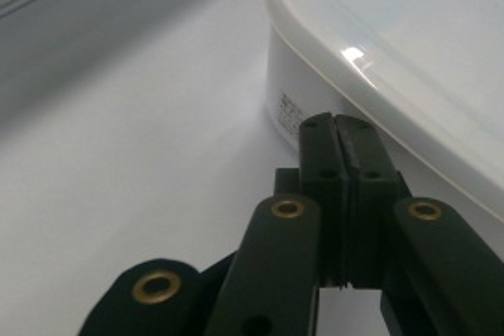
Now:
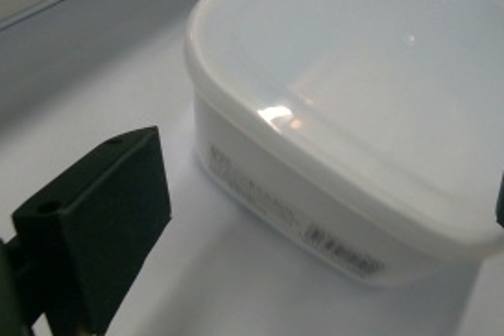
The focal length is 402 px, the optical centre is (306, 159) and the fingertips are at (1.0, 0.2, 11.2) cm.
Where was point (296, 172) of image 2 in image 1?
[372, 124]
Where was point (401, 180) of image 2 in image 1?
[498, 140]
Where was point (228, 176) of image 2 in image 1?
[296, 128]
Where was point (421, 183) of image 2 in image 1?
out of view
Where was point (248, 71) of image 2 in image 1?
[330, 8]
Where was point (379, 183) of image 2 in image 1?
[472, 141]
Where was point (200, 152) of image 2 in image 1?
[269, 103]
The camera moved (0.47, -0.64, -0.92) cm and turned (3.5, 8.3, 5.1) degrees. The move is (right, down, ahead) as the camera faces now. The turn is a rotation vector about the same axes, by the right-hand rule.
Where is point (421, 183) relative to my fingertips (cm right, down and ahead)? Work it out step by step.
Same point in image 1: out of view, so can't triangulate
Estimated depth ≈ 10.3 cm
Right of the camera = (x - centre x) · depth / focal length = (421 - 306) · 10.3 / 402 = 2.9 cm
Down from the camera = (y - centre y) · depth / focal length = (183 - 159) · 10.3 / 402 = 0.6 cm
From the fingertips = (right, down, depth) - fingertips = (2.9, 0.6, 10.3) - (1.0, 0.2, 11.2) = (1.9, 0.4, -0.9) cm
If I closed now, would that point be between the fingertips? yes
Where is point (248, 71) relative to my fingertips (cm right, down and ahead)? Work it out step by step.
Same point in image 1: (330, 8)
Lens distortion: small
Without the rotation = (330, 8) rotated by (-3.5, -8.3, -5.1) degrees = (260, 36)
Shift in y = 36 - 71 = -35 px
Pixels from centre = 36 - 159 = -123 px
Depth = (focal length · move down - pixels from centre · move ahead) / shift = (402 · (-0.64) - (-123) · (-0.92)) / (-35) = (-257.28 - 113.16) / (-35) = -370.44 / (-35) = 10.6 cm
Right of the camera = (x - centre x) · depth / focal length = (248 - 306) · 10.6 / 402 = -1.5 cm
Down from the camera = (y - centre y) · depth / focal length = (71 - 159) · 10.6 / 402 = -2.3 cm
From the fingertips = (right, down, depth) - fingertips = (-1.5, -2.3, 10.6) - (1.0, 0.2, 11.2) = (-2.5, -2.5, -0.6) cm
If I closed now, would that point be between the fingertips? no
